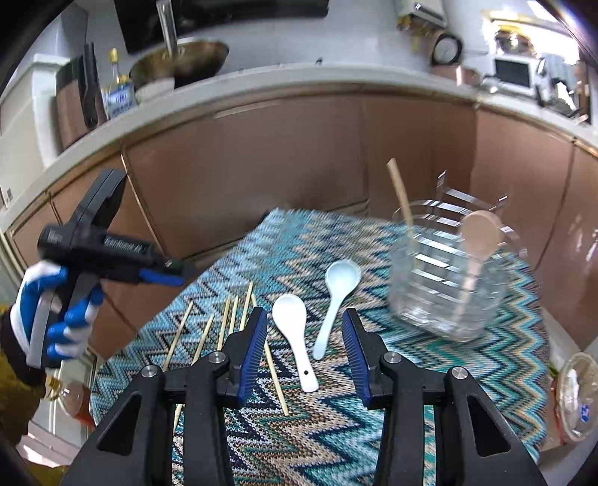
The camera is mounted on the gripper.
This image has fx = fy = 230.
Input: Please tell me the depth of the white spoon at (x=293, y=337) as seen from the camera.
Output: 27.1 cm
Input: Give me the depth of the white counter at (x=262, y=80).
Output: 36.9 cm
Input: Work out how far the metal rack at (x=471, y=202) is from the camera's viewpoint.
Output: 82.3 cm
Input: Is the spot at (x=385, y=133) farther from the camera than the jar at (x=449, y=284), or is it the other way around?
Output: the spot at (x=385, y=133)
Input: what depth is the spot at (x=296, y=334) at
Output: 27.4 cm
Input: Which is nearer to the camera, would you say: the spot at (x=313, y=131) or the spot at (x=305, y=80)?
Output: the spot at (x=305, y=80)
